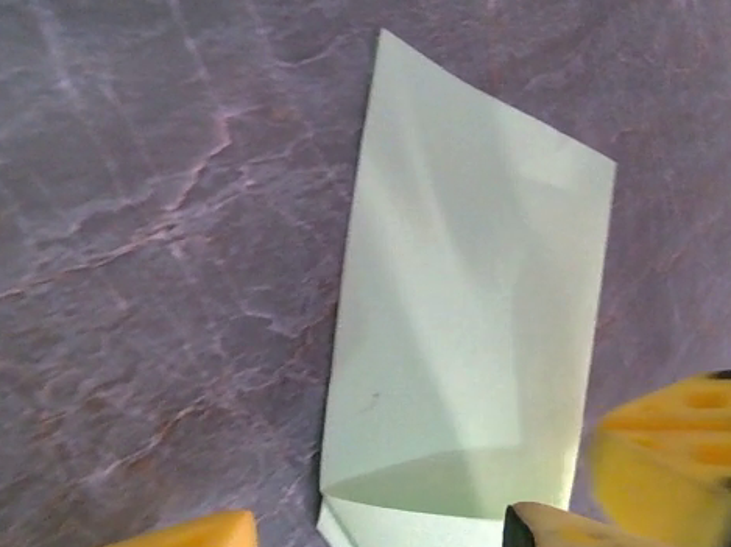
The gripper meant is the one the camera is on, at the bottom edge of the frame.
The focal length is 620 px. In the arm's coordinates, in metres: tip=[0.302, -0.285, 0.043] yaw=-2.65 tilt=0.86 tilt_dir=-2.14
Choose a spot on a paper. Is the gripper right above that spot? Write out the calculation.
Paper: at (474, 262)
Going straight down, the gripper lands at: (265, 487)
Offset right in the image ≈ 0.062 m
Offset up in the image ≈ 0.041 m
Image right, in the arm's axes = (cos(yaw), sin(yaw)) = (cos(-2.65), sin(-2.65)) = (-0.882, -0.472)
Image up, in the arm's axes = (-sin(yaw), cos(yaw)) = (0.472, -0.882)
Move = offset right × image right + offset up × image up = 0.062 × (-0.882, -0.472) + 0.041 × (0.472, -0.882) = (-0.035, -0.065) m
Goal = tip + move = (0.302, -0.285) + (-0.035, -0.065) = (0.267, -0.350) m
Length of the move = √((-0.035)² + (-0.065)²) = 0.074 m
Lined up (within 0.02 m)? 0.074 ≥ 0.02, so no
